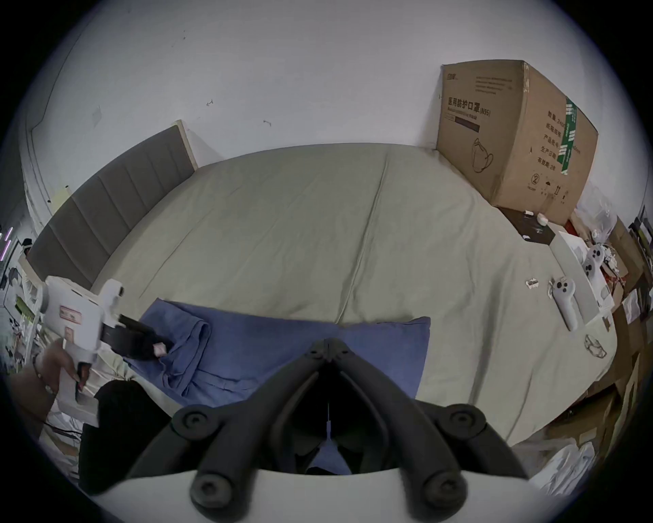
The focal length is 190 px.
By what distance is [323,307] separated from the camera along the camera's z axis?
0.921ft

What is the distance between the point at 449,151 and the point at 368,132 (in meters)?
0.43

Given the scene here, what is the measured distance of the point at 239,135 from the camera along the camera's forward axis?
3.014 feet

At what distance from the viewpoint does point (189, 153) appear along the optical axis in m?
0.95

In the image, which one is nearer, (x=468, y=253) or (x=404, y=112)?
(x=468, y=253)

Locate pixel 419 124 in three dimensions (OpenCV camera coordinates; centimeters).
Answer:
(50.0, -73.4, 78.4)

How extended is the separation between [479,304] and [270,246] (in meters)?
0.41

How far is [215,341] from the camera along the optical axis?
0.25 meters

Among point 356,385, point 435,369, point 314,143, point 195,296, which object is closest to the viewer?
point 356,385

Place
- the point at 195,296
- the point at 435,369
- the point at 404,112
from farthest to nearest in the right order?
the point at 404,112, the point at 195,296, the point at 435,369

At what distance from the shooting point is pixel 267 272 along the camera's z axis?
33.8 cm

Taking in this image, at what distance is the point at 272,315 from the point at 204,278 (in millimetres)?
189

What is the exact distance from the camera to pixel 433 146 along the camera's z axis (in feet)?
2.81

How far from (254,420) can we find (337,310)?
0.23m

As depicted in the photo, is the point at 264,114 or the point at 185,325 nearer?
the point at 185,325

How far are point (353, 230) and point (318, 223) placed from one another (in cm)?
8.2

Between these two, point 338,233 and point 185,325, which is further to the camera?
point 338,233

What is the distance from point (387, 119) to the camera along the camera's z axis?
80.1 cm

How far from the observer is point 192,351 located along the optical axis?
0.23 metres

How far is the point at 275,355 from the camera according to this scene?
0.768 feet

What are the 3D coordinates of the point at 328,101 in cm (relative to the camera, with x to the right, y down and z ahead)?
(1.2, -81.7, 76.4)

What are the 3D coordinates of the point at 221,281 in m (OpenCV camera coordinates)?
(-0.202, 0.038, 0.335)

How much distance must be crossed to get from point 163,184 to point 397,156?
48.74 inches
